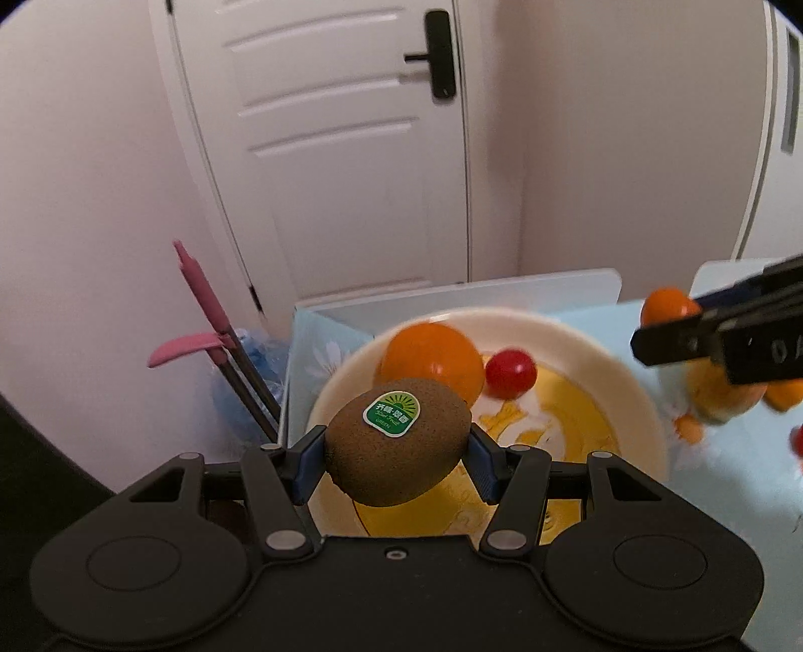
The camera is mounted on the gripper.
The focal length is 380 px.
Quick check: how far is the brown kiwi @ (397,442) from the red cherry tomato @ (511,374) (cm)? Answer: 12.0 cm
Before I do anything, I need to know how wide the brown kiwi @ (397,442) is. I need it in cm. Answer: 5.6 cm
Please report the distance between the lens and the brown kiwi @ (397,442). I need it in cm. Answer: 12.4 cm
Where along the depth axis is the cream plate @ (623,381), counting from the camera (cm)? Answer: 20.0 cm
